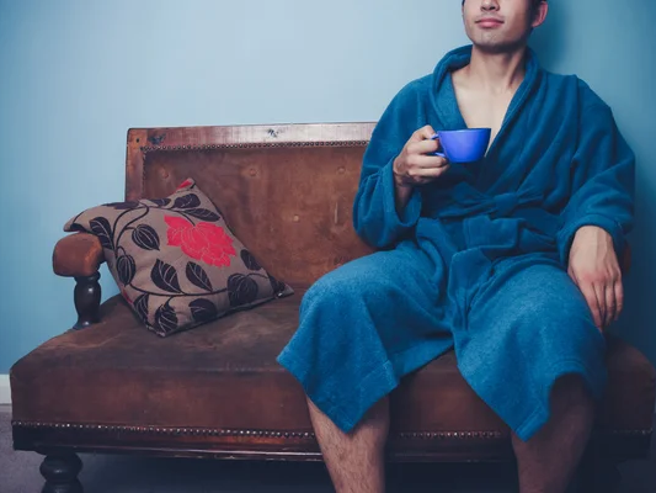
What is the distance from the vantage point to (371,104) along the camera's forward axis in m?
1.90

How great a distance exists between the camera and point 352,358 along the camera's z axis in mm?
1140

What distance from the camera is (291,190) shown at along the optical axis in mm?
1796

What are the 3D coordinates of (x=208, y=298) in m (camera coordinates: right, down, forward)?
(-0.29, 0.13, 1.51)

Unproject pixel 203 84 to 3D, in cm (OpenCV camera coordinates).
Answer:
(-39, -51, 195)

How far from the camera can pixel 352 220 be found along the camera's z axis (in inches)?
65.9

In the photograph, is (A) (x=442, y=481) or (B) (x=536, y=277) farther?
(A) (x=442, y=481)

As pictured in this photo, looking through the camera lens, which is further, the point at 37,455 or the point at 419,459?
the point at 37,455

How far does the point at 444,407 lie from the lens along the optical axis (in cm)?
120

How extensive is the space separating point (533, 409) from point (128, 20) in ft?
5.40

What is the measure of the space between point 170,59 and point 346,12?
57 cm

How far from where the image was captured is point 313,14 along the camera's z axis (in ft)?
6.15

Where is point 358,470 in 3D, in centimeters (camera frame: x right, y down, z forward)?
(6, 41, 114)

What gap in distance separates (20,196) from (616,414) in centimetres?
186

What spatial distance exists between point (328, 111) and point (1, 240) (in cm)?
117

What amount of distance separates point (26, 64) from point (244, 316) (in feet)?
3.81

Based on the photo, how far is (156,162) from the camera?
1.86 m

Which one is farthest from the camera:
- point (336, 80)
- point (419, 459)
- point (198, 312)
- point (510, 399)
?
point (336, 80)

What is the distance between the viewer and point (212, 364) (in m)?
1.27

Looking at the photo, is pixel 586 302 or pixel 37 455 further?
pixel 37 455

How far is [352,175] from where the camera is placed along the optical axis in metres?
1.77

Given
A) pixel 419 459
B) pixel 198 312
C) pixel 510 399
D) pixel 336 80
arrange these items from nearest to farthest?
pixel 510 399 → pixel 419 459 → pixel 198 312 → pixel 336 80

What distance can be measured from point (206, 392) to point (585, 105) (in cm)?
109
